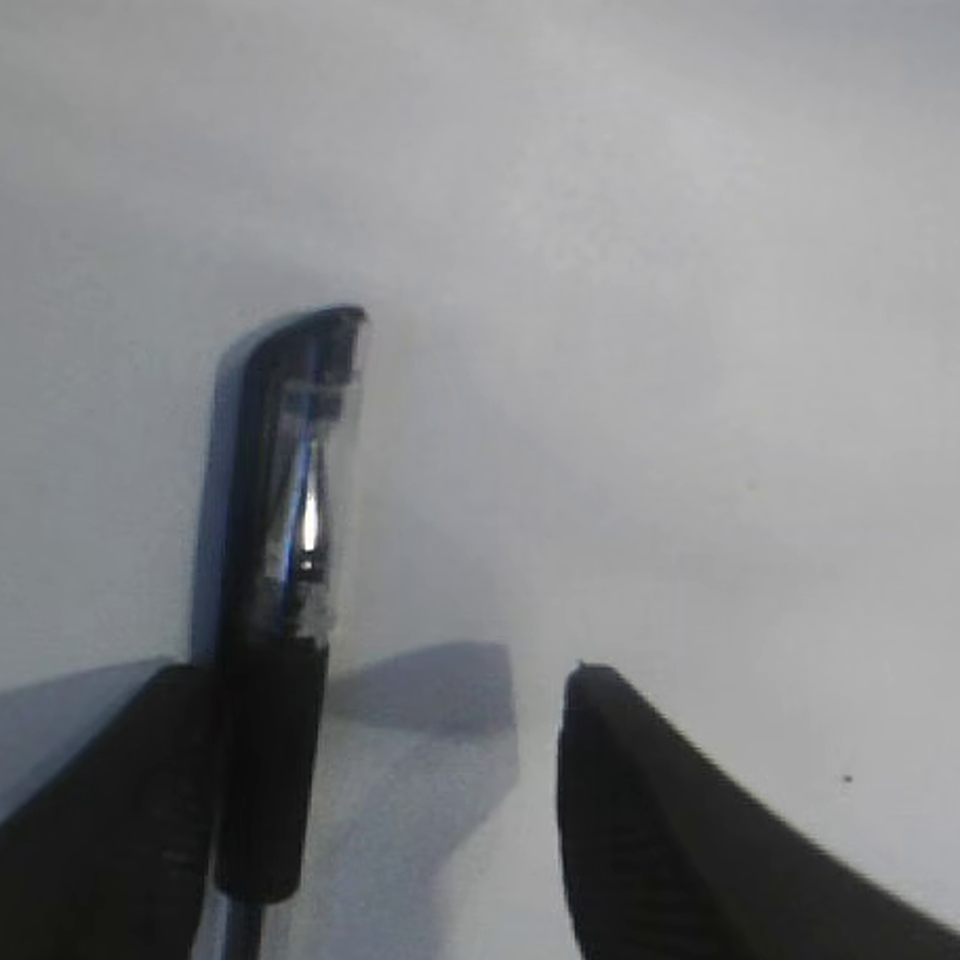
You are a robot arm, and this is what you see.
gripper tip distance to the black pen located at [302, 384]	1.7 inches
